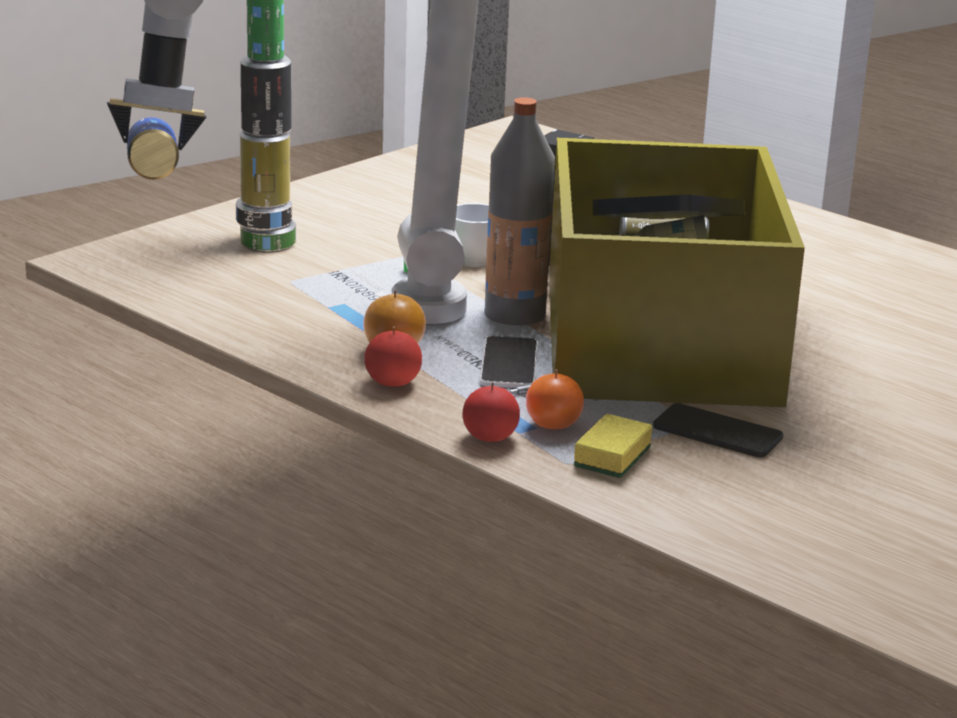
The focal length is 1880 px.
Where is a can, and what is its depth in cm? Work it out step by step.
Position in the image: (152, 148)
Edges: (127, 148), (178, 148)
Apparent size = 178 - 127 = 51 px
True size ≈ 6.5 cm
Distance = focal length * true size / apparent size = 1880 * 6.5 / 51 = 239.6 cm
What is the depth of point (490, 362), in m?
2.495
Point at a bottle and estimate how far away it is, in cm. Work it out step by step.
Position in the image: (519, 221)
Edges: (513, 325), (526, 98)
Apparent size = sqrt((526 - 513)^2 + (325 - 98)^2) = 227 px
True size ≈ 31.9 cm
Distance = focal length * true size / apparent size = 1880 * 31.9 / 227 = 264.2 cm
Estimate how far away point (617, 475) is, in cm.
222.8
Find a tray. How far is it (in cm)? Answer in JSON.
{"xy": [668, 207], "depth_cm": 240.3}
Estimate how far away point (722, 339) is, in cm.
238.5
